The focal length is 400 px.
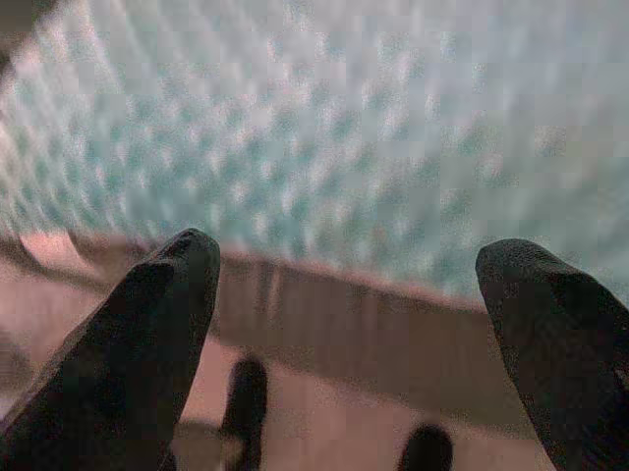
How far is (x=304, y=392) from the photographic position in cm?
68.1

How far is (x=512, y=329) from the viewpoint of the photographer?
0.278ft

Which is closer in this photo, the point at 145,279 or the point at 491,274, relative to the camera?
the point at 145,279

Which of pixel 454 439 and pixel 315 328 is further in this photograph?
pixel 454 439

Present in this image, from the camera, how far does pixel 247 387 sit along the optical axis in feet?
2.232

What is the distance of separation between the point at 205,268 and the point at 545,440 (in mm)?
77

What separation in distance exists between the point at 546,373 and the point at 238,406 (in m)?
0.674

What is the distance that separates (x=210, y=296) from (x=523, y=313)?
6.9 centimetres

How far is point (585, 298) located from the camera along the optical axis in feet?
0.229

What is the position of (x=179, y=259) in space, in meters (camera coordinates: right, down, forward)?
(-0.028, 0.006, 0.080)

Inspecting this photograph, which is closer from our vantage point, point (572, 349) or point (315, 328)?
point (572, 349)

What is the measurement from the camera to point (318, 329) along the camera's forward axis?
10.19 inches

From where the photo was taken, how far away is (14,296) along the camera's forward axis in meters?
0.951

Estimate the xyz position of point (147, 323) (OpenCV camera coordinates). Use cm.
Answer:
(-2.7, 1.5, 6.4)

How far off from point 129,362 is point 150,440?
1.7 cm

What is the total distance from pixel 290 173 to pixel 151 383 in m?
0.096

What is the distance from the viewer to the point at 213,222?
0.528 ft

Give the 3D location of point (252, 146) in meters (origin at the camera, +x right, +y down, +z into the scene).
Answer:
(-0.024, -0.032, 0.151)

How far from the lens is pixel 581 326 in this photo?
64 mm

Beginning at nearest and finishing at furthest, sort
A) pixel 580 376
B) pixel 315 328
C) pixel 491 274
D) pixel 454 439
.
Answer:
pixel 580 376, pixel 491 274, pixel 315 328, pixel 454 439

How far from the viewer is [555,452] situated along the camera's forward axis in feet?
0.232

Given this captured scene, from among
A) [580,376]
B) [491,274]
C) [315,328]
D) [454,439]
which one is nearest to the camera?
[580,376]

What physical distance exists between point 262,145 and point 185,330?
90 millimetres
